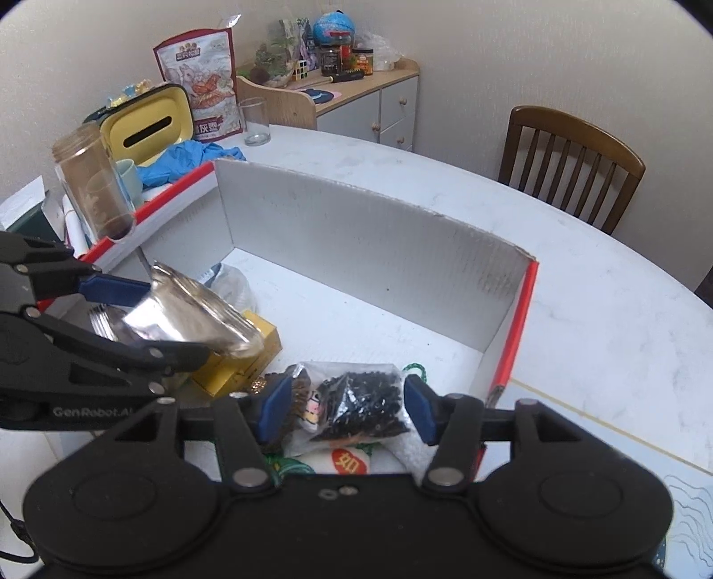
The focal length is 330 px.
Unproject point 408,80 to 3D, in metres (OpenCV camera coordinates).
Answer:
(0.177, -0.691, 0.842)

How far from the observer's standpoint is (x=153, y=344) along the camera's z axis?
137mm

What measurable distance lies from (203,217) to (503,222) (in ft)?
1.127

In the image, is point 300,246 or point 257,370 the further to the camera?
point 300,246

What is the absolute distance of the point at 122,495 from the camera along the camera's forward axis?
0.137ft

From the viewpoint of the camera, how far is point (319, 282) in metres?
0.309

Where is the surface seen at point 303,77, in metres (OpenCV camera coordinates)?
(-0.136, -0.647, 0.774)

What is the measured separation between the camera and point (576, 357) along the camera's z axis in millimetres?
254

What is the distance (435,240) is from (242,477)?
191mm

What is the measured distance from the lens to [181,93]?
0.437m

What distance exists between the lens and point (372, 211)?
0.226 m

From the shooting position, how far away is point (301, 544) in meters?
0.040

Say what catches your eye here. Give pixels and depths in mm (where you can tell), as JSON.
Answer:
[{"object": "white marble-look table", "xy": [602, 312], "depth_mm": 286}, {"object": "yellow carton", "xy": [250, 356]}]

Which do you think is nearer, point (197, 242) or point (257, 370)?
point (257, 370)

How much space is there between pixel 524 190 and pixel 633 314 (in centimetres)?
80.6

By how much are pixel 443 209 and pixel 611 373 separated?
0.896 feet

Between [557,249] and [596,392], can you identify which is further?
[557,249]

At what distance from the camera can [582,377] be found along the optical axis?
0.242 meters
